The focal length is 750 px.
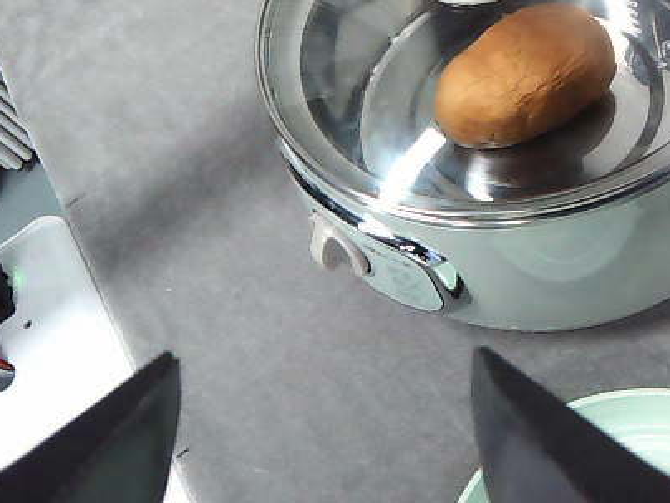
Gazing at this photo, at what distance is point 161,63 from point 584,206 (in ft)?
1.348

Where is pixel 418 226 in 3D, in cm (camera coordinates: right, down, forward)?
(3.4, -1.0, 30.7)

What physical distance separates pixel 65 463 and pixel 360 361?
34.5 cm

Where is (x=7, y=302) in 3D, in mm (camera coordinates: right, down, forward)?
(-230, 36, 530)

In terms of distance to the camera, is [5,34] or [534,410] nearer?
[534,410]

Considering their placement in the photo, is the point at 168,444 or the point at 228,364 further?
the point at 228,364

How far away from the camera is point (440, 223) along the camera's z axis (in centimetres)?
30.0

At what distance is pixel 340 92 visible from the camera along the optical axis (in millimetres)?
421

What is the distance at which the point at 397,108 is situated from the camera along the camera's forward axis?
440 millimetres

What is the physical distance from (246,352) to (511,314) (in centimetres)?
17.1

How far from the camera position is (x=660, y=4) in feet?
1.243

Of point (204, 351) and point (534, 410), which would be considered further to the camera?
point (204, 351)

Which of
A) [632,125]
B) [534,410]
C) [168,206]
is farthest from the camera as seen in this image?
[168,206]

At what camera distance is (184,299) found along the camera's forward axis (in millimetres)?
487

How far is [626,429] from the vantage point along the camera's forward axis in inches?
13.97

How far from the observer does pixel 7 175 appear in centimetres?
172.8

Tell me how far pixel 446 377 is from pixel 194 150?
252 millimetres

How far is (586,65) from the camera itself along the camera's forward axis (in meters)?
0.358

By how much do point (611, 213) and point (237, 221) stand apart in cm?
27.3

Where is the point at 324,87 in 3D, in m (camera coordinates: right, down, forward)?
(-0.006, -0.088, 0.398)

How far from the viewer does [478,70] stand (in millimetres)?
362

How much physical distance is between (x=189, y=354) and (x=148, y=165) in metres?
0.158

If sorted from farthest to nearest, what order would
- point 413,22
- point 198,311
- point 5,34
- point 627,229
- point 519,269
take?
1. point 5,34
2. point 198,311
3. point 413,22
4. point 519,269
5. point 627,229
